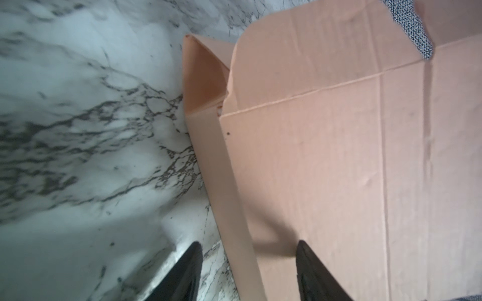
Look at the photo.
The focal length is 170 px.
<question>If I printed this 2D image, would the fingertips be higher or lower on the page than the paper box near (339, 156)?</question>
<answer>Lower.</answer>
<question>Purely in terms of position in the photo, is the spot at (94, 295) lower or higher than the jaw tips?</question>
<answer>Lower.</answer>
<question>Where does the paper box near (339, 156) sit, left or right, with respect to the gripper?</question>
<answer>Right.</answer>
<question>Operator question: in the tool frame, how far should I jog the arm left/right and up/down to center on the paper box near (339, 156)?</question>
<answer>Right 1.8 inches; up 2.0 inches.</answer>
